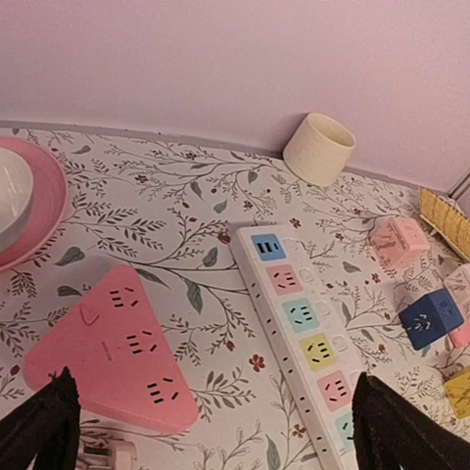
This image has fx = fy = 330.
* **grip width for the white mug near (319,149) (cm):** 9
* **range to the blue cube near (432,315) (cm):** 35
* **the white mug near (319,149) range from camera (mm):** 472
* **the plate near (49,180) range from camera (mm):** 330
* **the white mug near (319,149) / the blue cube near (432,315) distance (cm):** 28
